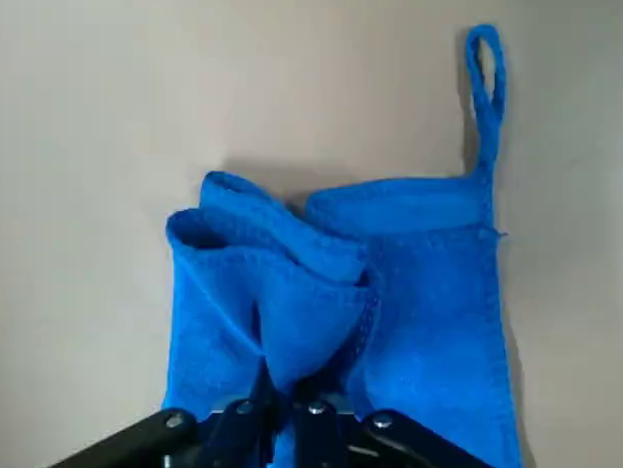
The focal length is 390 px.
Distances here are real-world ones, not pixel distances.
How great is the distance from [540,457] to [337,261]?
0.114 m

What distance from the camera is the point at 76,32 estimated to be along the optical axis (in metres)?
0.147

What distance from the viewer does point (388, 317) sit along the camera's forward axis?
141 mm

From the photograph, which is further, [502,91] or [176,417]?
[502,91]

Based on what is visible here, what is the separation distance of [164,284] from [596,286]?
162 millimetres

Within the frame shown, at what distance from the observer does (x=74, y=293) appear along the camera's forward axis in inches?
6.91

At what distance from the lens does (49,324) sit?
18.2cm

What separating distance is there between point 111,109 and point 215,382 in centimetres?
11.3

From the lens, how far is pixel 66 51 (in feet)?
0.490

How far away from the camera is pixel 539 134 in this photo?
0.406 ft

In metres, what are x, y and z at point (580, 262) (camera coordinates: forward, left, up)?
(0.130, -0.090, -0.010)

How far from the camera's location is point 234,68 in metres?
0.139

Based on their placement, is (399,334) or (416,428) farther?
(399,334)

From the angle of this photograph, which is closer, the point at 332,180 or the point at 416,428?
the point at 416,428

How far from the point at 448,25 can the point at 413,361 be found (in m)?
0.114

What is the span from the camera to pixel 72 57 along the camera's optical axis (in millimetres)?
150

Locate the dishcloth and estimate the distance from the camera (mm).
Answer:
[432, 297], 141 mm

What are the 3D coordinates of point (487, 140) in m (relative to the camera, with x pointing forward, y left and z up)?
(0.127, -0.057, 0.030)
